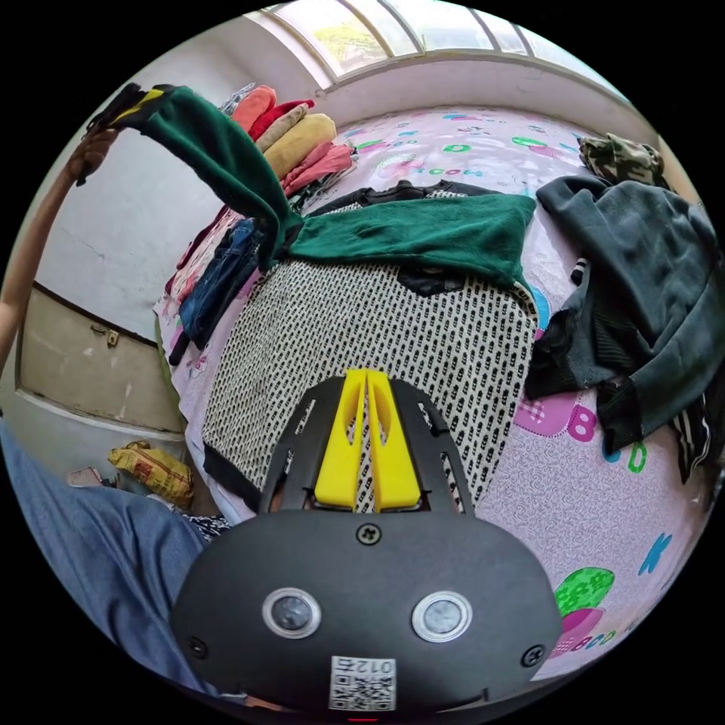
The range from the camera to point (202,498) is 1675 millimeters.
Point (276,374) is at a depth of 386 millimeters.
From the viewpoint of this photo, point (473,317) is 291 millimeters away.
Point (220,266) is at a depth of 560 millimeters.
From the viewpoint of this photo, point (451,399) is 267 millimeters away.
